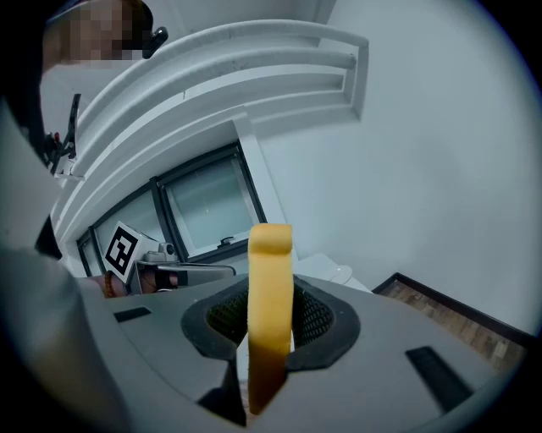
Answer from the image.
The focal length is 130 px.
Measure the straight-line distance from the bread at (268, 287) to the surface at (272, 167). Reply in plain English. I get 807 mm.
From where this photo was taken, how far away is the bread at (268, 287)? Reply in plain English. Its depth is about 67 mm.
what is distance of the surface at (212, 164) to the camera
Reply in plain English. Looks like 1023 mm.
